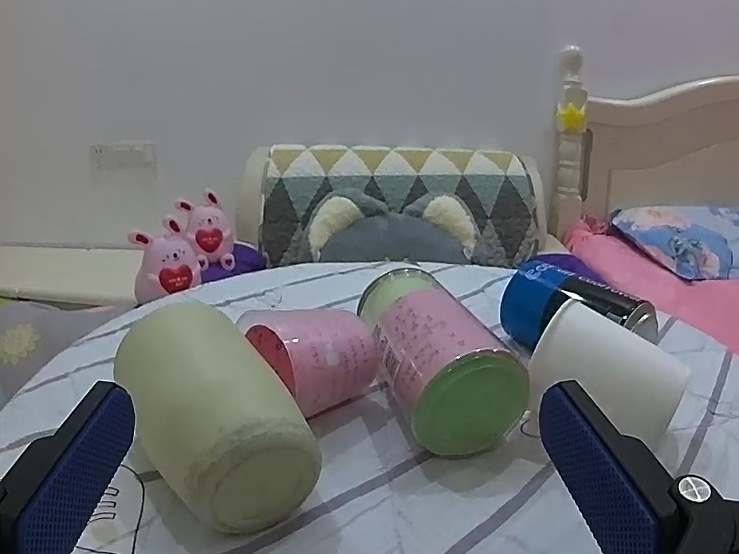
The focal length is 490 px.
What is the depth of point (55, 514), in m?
0.067
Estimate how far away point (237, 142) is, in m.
1.339
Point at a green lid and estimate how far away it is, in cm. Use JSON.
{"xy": [472, 406], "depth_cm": 23.1}
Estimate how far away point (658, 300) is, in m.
0.789
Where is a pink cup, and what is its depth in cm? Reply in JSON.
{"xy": [317, 356], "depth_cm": 26.3}
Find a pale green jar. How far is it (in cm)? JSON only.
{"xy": [218, 424], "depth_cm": 17.5}
